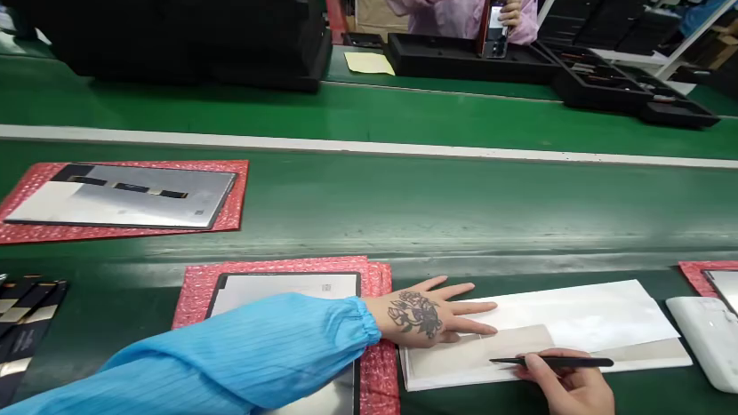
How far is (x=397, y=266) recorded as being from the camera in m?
0.362

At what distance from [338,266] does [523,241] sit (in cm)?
29.8

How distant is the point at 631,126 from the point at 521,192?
1.851 feet

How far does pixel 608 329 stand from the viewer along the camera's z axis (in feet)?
0.952

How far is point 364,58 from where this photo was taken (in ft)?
3.023

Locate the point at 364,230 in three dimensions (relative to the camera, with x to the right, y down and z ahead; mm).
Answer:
(-6, 48, 422)

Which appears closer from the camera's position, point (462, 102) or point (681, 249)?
point (681, 249)

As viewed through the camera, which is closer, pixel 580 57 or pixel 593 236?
pixel 593 236

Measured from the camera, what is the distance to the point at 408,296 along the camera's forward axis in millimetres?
277

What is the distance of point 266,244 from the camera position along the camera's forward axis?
40.0 cm

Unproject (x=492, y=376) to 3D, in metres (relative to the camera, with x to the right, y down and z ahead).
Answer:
(0.135, 0.245, 0.254)

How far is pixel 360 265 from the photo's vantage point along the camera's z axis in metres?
0.324

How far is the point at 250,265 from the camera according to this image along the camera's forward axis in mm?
322

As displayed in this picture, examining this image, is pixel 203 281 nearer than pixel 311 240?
Yes

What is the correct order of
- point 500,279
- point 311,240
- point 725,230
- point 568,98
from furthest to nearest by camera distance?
point 568,98
point 725,230
point 311,240
point 500,279

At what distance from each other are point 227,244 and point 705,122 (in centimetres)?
129.4

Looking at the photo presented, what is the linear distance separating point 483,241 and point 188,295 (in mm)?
387

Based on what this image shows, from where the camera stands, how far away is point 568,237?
42.5 cm

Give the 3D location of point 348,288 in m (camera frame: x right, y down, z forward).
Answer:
(-0.022, 0.120, 0.299)

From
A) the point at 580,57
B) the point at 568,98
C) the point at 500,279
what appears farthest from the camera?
the point at 580,57

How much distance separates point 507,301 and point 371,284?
0.597 feet

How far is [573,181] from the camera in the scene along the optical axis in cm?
52.4

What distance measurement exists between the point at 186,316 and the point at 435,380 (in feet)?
0.882
